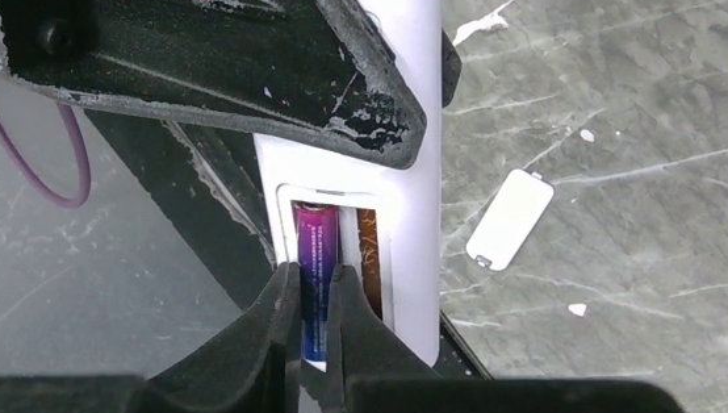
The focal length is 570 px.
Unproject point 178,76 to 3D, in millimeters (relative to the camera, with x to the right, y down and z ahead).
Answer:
(-37, -26, 112)

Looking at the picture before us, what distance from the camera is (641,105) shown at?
0.306 meters

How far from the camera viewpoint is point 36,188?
43.3 cm

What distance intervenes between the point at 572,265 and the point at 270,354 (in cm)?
29.4

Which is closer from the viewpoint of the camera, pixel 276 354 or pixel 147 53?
pixel 276 354

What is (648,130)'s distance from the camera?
30.9cm

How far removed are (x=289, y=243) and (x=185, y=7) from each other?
64 millimetres

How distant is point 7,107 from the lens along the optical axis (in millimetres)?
416

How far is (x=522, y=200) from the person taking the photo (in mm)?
337

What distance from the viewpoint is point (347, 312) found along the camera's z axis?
0.338 feet

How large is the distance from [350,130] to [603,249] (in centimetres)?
26.9

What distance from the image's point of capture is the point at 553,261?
34.5cm

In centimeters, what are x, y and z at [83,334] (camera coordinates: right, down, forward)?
(-23.7, 10.8, 47.1)

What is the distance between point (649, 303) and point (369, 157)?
0.943ft

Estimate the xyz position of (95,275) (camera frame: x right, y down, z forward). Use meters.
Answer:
(-0.214, 0.055, 0.445)

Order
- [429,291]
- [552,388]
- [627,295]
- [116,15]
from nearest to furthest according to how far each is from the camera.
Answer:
1. [552,388]
2. [116,15]
3. [429,291]
4. [627,295]

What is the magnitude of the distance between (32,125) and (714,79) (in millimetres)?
443

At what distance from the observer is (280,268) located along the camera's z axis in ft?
0.437

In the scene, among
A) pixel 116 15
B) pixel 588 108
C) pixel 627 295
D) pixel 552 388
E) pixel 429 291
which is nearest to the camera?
pixel 552 388

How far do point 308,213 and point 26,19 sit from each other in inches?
2.75

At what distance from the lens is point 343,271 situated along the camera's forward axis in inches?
5.12

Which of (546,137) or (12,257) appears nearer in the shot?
(546,137)

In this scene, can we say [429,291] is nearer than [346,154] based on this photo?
No
